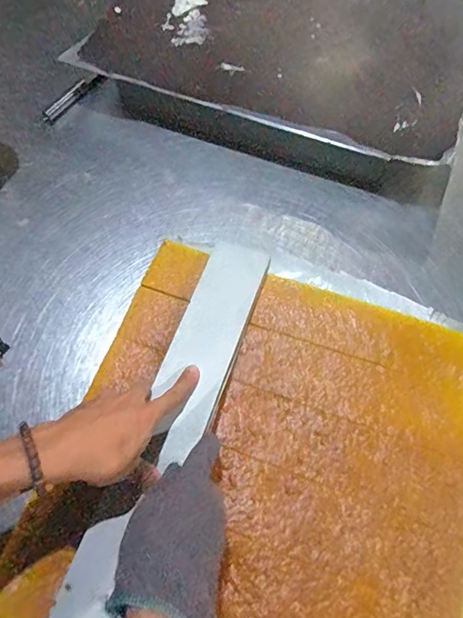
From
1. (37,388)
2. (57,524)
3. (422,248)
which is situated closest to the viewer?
(57,524)

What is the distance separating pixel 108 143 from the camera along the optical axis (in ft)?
2.213

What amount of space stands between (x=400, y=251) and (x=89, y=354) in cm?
43.5

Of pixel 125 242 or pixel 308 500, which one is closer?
pixel 308 500

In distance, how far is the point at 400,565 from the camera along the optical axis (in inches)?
16.87

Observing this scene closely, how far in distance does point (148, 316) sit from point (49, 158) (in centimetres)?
32.3

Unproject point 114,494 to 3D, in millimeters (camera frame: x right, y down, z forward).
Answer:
(-116, 183, 447)

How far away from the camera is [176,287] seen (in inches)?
21.76

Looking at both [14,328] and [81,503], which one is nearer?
[81,503]

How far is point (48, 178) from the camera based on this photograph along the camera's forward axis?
2.161 ft

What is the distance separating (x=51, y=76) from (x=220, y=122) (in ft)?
0.930

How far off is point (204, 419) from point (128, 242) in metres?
0.283

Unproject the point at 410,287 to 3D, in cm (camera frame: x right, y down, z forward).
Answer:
(23.3, -2.9, 58.3)

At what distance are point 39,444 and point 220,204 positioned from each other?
41.2cm

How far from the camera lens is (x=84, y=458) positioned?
368 millimetres

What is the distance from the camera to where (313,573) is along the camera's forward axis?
0.424 meters

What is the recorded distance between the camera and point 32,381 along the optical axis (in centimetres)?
54.0

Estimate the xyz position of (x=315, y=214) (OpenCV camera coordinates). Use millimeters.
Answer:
(121, -136, 640)

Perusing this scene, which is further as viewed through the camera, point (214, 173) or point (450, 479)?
point (214, 173)

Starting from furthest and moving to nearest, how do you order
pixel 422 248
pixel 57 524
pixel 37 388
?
1. pixel 422 248
2. pixel 37 388
3. pixel 57 524

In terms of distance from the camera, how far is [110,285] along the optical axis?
59.6cm

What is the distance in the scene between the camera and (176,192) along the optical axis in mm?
656

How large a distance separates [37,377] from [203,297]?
0.224 m
